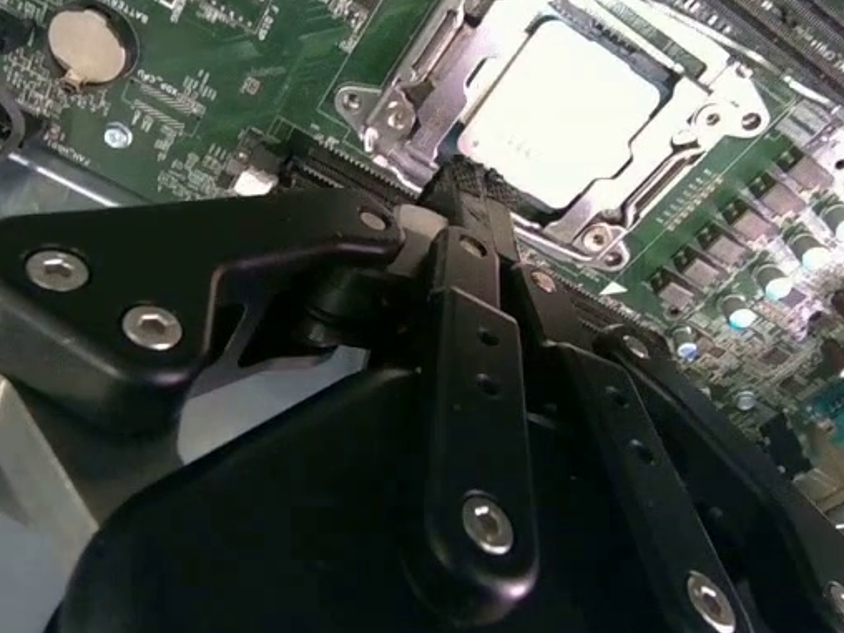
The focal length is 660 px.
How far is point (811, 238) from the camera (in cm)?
19.5
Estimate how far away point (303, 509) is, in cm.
6.3
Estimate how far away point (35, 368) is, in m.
0.067
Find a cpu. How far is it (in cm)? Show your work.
Pixel: (564, 108)
Edges: (515, 185), (606, 50)
Span in pixels = sqrt((606 - 515)^2 + (185 - 50)^2) = 163 px
True span: about 4.3 cm
Distance from the camera = focal length * true span / span in pixels = 660 * 4.3 / 163 = 17.4 cm
